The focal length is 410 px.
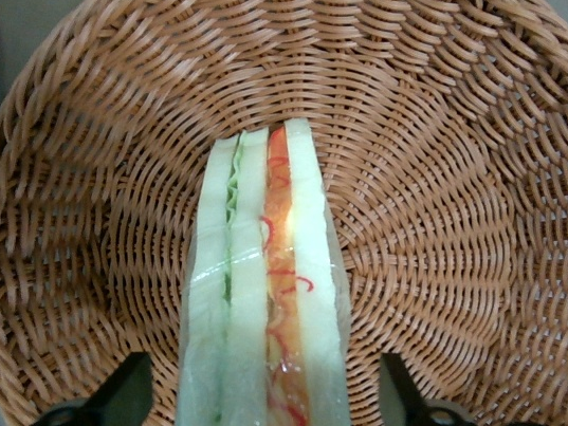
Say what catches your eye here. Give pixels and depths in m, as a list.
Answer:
- sandwich (264,310): 0.129 m
- reddish-brown wicker basket (466,182): 0.205 m

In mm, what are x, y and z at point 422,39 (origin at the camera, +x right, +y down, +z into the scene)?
(63, -79, 187)

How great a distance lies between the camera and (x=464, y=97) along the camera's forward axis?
19.8 centimetres

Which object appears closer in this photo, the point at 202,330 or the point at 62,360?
the point at 202,330

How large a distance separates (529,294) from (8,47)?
300mm

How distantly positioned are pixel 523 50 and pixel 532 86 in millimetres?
16

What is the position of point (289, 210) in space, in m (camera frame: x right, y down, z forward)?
(0.002, -0.001, 0.154)

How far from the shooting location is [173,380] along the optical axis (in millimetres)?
218

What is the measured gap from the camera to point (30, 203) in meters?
0.184

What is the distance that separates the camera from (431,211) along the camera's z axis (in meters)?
0.203

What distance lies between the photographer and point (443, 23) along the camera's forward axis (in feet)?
0.592

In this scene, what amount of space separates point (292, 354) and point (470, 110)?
15.3 centimetres

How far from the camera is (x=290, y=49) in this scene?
8.13 inches

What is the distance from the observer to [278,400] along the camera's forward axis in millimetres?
112

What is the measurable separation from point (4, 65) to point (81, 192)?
0.088 meters

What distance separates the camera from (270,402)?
111mm

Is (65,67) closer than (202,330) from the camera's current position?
No

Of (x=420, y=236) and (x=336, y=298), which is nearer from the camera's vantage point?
(x=336, y=298)
